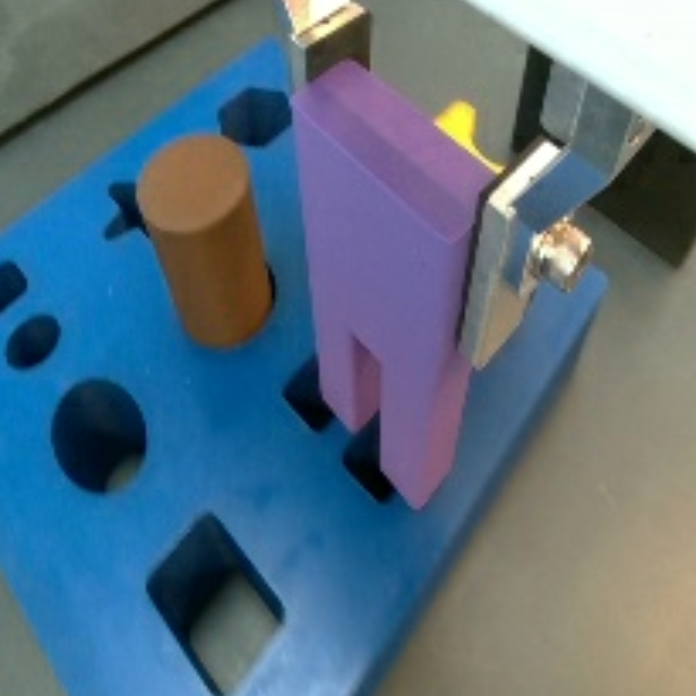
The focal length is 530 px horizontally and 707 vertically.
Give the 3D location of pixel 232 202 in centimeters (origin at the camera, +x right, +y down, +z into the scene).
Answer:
(-4.0, -3.8, 18.9)

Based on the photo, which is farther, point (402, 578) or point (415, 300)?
point (402, 578)

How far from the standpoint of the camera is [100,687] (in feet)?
0.546

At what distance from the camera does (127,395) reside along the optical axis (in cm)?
22.0

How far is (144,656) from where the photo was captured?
170mm

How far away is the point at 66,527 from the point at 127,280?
88mm

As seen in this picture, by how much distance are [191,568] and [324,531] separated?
0.056 meters

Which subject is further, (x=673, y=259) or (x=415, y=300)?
(x=673, y=259)

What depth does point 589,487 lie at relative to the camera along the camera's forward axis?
24.0 cm

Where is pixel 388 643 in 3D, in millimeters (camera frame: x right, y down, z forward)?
(13, 73, 173)

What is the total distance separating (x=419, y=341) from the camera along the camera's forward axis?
0.447 ft

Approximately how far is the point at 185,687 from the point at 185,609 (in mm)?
49

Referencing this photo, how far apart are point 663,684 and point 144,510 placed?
0.205m

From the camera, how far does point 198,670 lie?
173mm

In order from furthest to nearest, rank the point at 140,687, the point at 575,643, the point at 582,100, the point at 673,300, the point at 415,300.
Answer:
the point at 673,300 > the point at 575,643 > the point at 140,687 > the point at 415,300 > the point at 582,100

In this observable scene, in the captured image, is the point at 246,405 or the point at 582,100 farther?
the point at 246,405

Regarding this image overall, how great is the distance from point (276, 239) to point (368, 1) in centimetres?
26.3

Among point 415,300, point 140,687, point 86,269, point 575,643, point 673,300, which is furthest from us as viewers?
point 673,300

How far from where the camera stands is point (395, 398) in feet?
0.531

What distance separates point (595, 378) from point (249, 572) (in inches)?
7.23

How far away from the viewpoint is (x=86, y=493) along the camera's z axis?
0.196m

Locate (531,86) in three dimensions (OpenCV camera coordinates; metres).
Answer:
(0.111, -0.119, 0.318)

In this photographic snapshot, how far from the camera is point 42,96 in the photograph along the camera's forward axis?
0.379 m
